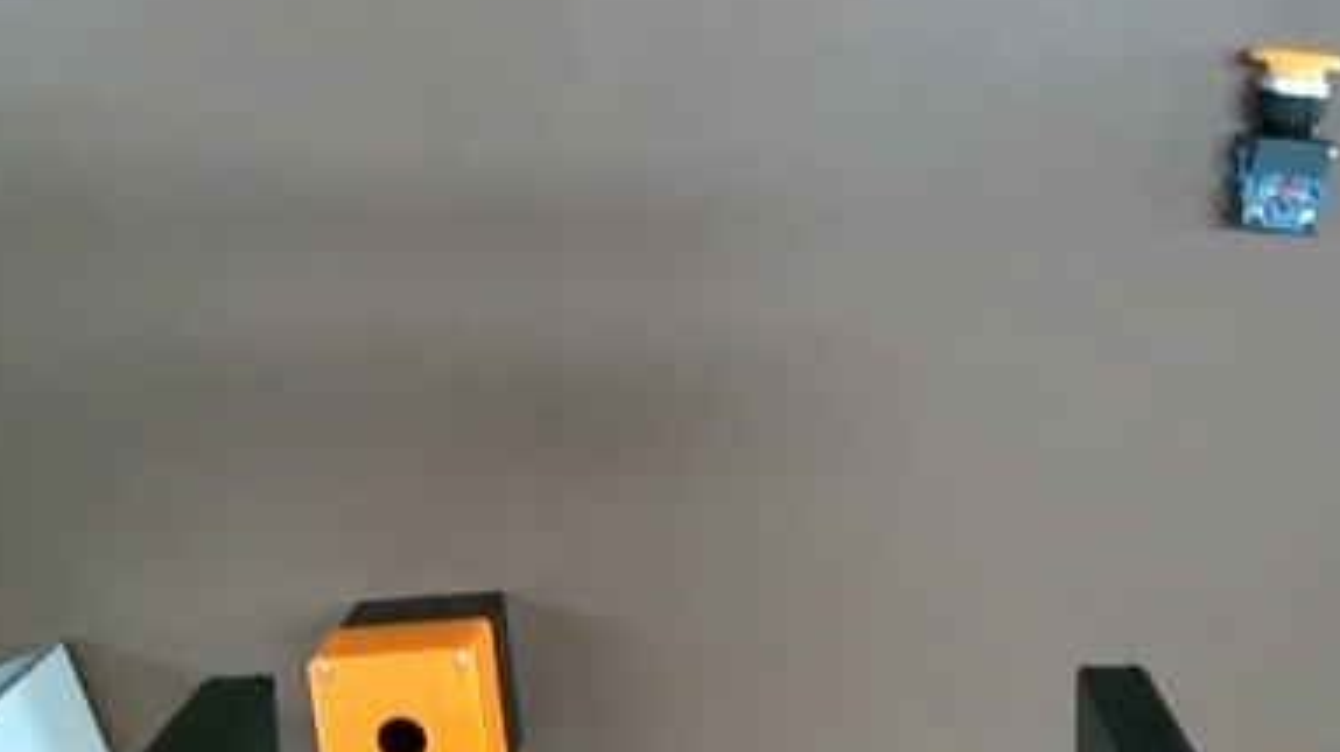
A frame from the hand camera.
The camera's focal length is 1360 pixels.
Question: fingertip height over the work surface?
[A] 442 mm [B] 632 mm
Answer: [A] 442 mm

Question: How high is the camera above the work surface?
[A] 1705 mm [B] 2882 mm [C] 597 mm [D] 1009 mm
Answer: [C] 597 mm

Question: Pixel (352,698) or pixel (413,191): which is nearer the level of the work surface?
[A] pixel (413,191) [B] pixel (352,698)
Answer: [A] pixel (413,191)

